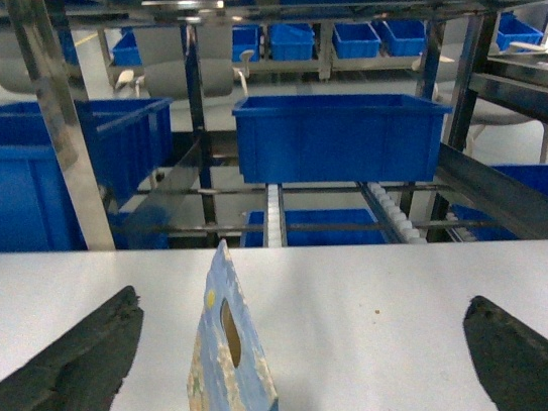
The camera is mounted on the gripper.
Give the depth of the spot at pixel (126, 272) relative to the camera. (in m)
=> Approximately 0.487 m.
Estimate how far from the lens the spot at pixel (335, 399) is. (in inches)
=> The spot at pixel (335, 399) sits about 13.4 in away.
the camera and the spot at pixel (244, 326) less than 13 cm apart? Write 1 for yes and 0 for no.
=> 0
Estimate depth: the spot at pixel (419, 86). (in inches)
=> Approximately 44.5 in.
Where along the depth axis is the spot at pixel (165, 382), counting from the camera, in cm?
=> Estimated at 36.0 cm.
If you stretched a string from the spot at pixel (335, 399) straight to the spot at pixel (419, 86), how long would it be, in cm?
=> 99.7 cm or so.
